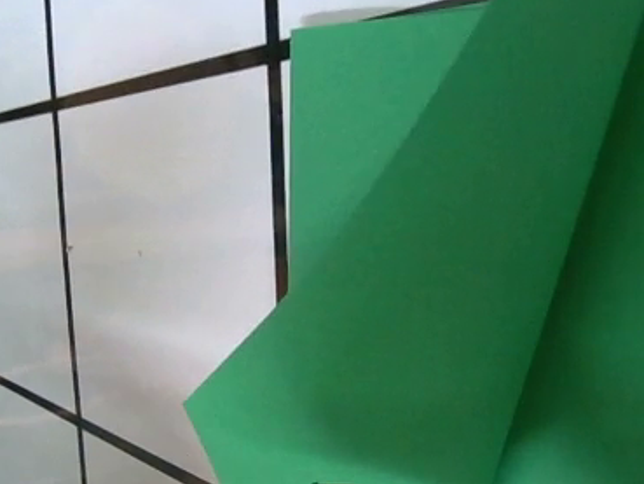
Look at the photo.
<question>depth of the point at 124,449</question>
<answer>Around 19.5 cm.</answer>
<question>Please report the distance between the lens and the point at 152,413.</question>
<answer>Around 18.2 cm.</answer>
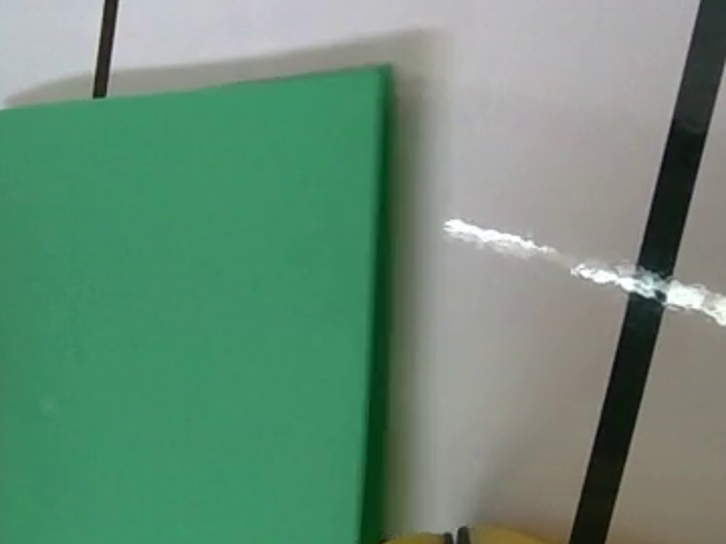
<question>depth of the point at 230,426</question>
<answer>Around 12.0 cm.</answer>
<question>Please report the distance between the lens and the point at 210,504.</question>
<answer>Around 12.3 cm.</answer>
